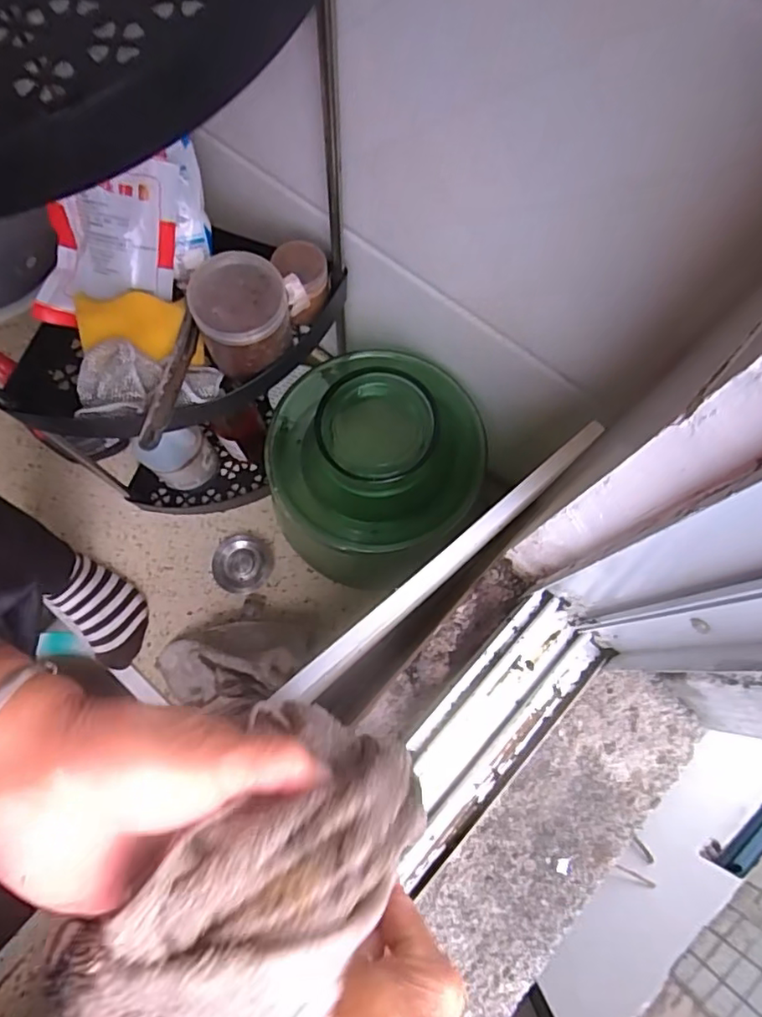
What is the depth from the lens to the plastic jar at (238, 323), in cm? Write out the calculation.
Edge pixels: (215, 254), (270, 365)
Actual size across the view ≈ 11.2 cm
Size in pixels = √((270 − 215)² + (365 − 254)²) = 124 px
Focal length ≈ 580 px
Depth = focal length × actual size / size in pixels = 580 × 11.2 / 124 = 52.4 cm
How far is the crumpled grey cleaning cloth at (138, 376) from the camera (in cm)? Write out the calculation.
Edge pixels: (77, 377), (222, 377)
Actual size across the view ≈ 13.2 cm
Size in pixels = 222 − 77 = 145 px
Depth = focal length × actual size / size in pixels = 580 × 13.2 / 145 = 52.8 cm
